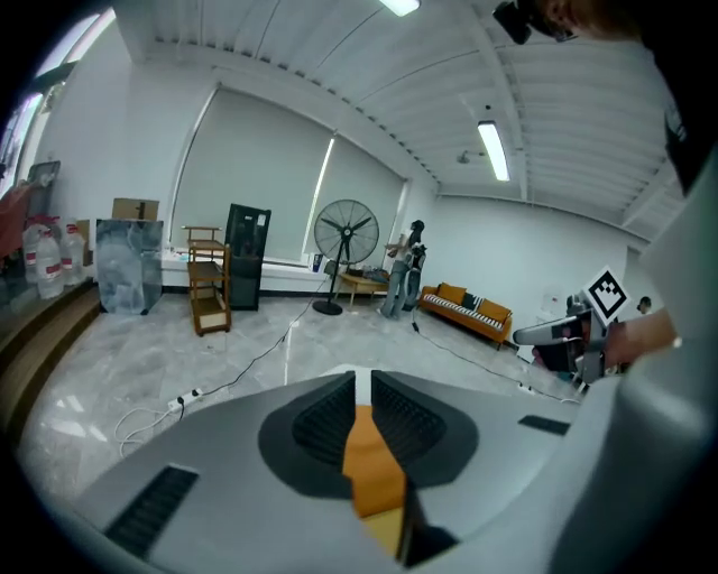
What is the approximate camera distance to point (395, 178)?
3.049m

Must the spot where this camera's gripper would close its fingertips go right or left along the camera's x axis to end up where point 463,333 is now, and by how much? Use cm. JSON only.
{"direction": "right", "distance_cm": 185.0}

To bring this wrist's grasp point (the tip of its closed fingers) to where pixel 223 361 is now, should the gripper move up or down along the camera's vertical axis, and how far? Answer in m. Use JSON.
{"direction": "down", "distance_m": 0.432}

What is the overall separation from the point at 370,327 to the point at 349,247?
1.036 m

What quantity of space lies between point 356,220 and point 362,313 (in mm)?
1306

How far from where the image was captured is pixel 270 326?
4.856 ft

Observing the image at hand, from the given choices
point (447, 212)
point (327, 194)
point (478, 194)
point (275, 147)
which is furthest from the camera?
point (447, 212)

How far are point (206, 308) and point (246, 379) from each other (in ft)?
3.071

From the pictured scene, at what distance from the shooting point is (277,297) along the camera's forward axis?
2209 mm

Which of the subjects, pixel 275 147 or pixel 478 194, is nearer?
pixel 275 147

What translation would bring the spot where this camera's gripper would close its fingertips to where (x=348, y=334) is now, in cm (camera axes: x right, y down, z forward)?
(-11.5, 43.9, 163.7)

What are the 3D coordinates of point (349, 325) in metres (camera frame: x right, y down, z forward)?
(-0.107, 0.443, 1.961)

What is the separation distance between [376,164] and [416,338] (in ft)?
9.869

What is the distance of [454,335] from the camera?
96.15 inches

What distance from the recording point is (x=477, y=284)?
3009 millimetres

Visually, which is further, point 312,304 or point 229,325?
point 312,304

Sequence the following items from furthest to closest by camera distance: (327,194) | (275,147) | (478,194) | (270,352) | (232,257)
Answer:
(478,194) → (327,194) → (275,147) → (232,257) → (270,352)

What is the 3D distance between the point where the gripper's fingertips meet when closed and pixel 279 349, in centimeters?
134.7

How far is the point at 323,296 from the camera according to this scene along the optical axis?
2.704m

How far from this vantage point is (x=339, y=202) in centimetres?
187.6

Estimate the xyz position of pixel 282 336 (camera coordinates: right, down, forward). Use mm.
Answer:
(-674, 431, 1390)

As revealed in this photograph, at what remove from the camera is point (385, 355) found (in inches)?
59.98

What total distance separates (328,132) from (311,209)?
4.069ft

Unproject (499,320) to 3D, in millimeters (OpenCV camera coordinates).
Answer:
(2496, 564, 2456)

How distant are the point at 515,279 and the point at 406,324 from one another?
7.534ft

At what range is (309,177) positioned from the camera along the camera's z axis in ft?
6.931
